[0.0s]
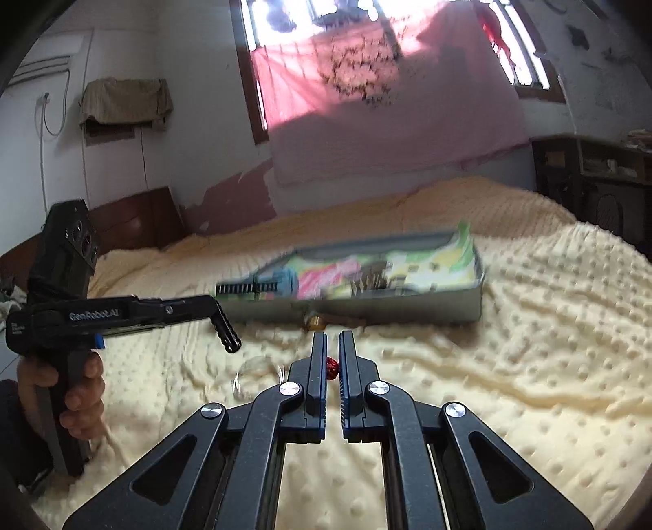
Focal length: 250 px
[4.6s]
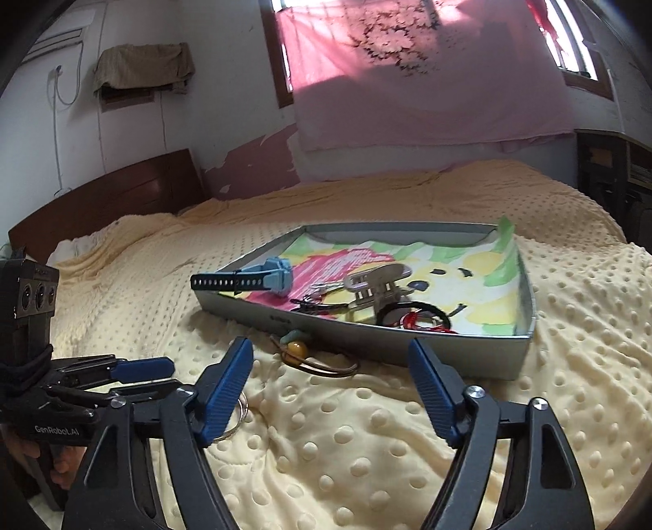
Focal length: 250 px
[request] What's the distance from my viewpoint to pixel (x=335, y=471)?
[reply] 98 millimetres.
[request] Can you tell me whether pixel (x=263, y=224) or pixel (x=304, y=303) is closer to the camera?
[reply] pixel (x=304, y=303)
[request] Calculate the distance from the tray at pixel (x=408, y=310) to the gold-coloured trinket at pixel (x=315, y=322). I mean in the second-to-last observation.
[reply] 87 millimetres or so.
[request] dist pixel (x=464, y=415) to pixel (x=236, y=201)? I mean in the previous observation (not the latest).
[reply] I'd say 1638 millimetres.
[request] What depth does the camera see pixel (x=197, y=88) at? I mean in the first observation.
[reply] About 1209 millimetres from the camera.
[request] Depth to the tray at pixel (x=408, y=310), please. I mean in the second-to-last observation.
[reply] Approximately 211 millimetres.
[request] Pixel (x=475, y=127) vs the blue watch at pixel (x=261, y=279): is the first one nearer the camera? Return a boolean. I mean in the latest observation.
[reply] false
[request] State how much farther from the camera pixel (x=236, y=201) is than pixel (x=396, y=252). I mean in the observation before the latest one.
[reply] It's 1050 millimetres farther away.
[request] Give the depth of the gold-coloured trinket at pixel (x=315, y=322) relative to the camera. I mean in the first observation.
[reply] About 236 millimetres.
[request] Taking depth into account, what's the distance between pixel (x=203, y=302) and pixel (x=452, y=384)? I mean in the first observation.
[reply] Approximately 183 millimetres.
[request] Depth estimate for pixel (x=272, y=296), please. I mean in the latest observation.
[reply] 275 millimetres, roughly.
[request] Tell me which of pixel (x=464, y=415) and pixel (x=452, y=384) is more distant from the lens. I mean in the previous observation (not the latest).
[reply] My answer is pixel (x=452, y=384).
